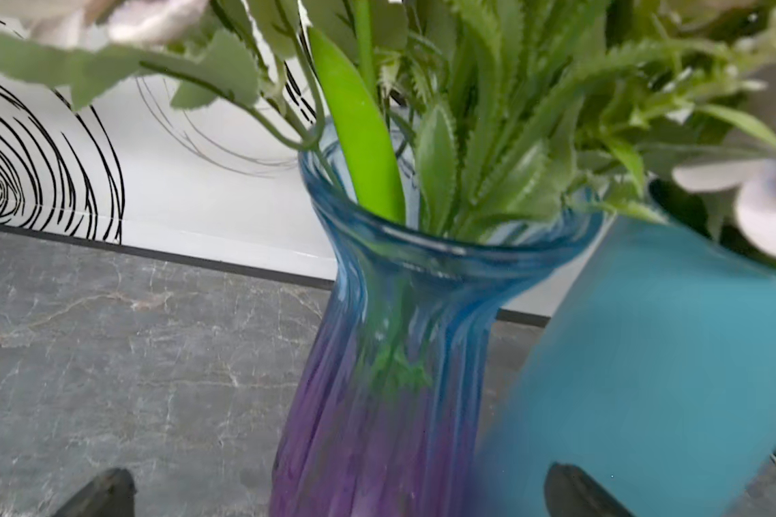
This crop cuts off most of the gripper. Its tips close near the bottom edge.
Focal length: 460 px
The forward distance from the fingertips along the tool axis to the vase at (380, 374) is 3.0 inches.
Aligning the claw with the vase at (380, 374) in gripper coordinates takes 0.6 inches to the right and 1.7 inches down.
